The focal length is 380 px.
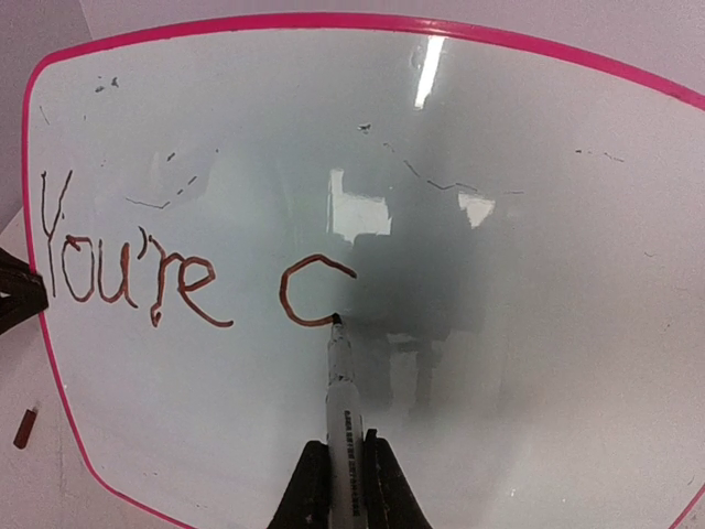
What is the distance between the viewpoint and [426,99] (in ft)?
0.38

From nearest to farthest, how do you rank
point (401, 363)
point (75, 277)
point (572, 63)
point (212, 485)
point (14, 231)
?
point (572, 63), point (401, 363), point (75, 277), point (212, 485), point (14, 231)

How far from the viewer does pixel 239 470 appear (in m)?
0.18

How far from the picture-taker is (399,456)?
0.16 meters

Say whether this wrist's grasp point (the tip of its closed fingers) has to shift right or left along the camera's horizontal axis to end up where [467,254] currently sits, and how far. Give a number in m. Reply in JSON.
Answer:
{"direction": "right", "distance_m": 0.040}

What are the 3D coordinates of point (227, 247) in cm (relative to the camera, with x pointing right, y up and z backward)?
(-4.6, 0.7, -14.4)

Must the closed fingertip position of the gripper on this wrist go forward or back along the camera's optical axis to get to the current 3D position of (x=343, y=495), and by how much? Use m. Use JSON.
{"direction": "back", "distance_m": 0.024}

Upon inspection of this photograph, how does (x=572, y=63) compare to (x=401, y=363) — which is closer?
(x=572, y=63)

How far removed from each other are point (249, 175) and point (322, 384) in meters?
0.09

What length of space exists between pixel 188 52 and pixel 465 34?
0.10m

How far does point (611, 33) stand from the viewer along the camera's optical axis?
0.10m

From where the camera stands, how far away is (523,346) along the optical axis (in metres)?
0.13

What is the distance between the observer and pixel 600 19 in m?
0.10

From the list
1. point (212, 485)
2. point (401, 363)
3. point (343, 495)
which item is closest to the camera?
point (343, 495)

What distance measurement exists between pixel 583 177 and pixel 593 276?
36 millimetres

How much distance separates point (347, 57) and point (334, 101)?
16 millimetres

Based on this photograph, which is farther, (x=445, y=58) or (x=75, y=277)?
(x=75, y=277)

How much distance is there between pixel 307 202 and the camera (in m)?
0.13

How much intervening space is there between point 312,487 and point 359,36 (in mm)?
131

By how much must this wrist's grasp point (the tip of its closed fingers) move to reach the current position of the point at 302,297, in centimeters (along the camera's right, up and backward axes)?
(-1.9, 3.9, -5.0)

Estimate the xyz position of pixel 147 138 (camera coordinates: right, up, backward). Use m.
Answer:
(-0.083, 0.053, -0.138)

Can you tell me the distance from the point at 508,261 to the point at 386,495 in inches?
3.56

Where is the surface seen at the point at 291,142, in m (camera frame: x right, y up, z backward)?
(-0.019, 0.043, -0.128)

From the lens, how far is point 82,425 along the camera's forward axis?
0.21 meters

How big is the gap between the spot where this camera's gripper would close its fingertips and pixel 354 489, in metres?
0.02

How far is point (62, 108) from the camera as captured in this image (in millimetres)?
142

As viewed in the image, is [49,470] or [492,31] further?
[49,470]
